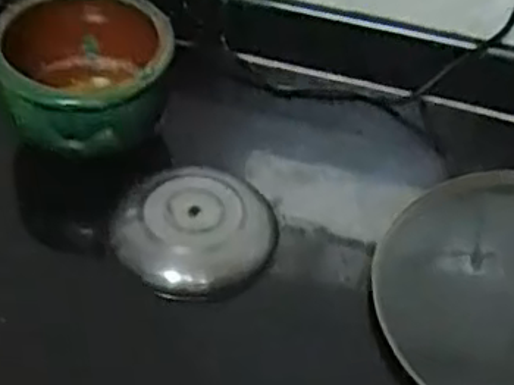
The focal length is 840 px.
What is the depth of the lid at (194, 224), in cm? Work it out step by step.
Edge pixels: (108, 232), (279, 232)
Physical size ≈ 15.0 cm
Size in pixels = 279 - 108 = 171 px
Distance from the camera = focal length × physical size / size in pixels = 840 × 15.0 / 171 = 73.7 cm
